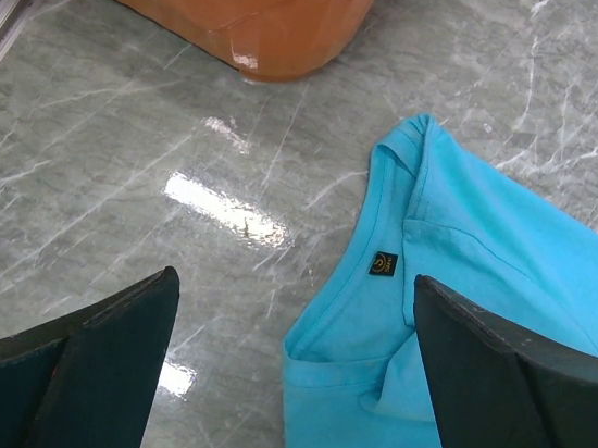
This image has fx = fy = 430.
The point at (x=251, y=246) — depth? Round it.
0.29 metres
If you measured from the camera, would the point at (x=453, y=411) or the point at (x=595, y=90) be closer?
the point at (x=453, y=411)
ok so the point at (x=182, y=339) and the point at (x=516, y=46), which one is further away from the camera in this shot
the point at (x=516, y=46)
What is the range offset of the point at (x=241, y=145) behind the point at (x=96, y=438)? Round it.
0.21 metres
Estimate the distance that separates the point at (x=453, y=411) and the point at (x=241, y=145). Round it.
0.23 metres
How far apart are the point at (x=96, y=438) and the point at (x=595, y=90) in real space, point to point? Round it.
0.42 metres
